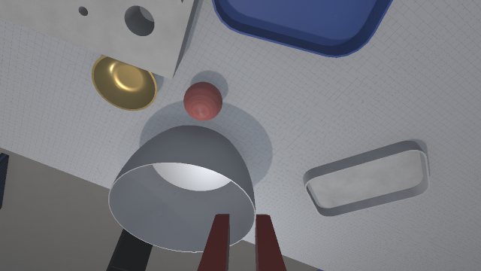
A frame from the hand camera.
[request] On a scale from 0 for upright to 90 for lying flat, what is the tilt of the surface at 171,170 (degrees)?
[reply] 90
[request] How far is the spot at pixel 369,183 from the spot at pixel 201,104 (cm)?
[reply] 37
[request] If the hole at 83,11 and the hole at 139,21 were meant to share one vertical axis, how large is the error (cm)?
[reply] 6
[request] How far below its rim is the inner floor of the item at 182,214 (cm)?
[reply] 12
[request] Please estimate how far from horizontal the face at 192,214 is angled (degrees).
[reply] 73
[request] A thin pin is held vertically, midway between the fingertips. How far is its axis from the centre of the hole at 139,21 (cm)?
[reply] 12
